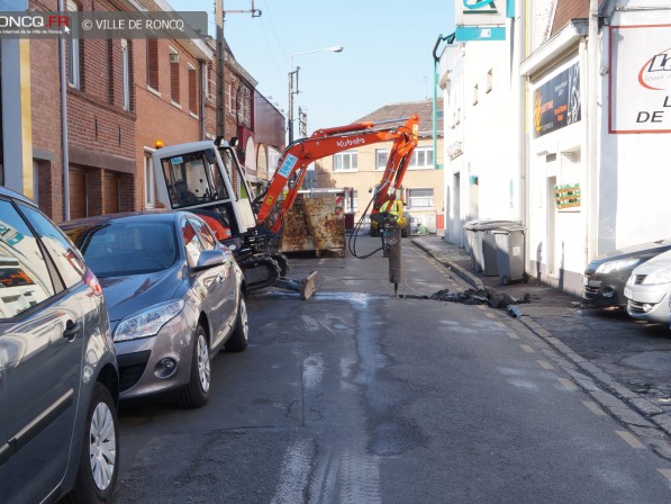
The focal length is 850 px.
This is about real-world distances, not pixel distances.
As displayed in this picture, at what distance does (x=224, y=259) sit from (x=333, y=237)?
18.5 metres

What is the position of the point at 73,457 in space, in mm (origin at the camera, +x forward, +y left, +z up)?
(4011, 1230, -964)

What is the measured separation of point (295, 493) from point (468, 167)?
84.2 ft

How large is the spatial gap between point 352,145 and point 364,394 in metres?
9.84

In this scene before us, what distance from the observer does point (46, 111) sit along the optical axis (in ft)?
48.5

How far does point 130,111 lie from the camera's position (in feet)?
64.9

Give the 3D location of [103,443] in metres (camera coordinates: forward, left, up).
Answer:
(4.54, 1.23, -1.02)

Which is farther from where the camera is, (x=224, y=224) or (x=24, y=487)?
(x=224, y=224)

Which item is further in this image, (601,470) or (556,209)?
(556,209)

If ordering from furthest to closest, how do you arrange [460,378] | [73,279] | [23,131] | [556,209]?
[556,209]
[23,131]
[460,378]
[73,279]

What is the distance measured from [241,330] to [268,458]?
12.5 ft

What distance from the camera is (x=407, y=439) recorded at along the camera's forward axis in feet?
19.6

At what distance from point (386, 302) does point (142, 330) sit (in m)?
8.26

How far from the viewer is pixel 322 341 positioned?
401 inches

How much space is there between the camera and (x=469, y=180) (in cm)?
2905

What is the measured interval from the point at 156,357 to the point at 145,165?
626 inches

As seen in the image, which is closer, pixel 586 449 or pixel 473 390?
pixel 586 449

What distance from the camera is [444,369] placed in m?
8.52

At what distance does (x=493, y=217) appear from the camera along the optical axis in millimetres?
23283

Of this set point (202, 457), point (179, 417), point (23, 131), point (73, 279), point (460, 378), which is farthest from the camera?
point (23, 131)

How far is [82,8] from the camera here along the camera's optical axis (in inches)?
663

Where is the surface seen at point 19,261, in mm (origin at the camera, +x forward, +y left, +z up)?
(3924, 1450, -44)

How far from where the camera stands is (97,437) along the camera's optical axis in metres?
4.43
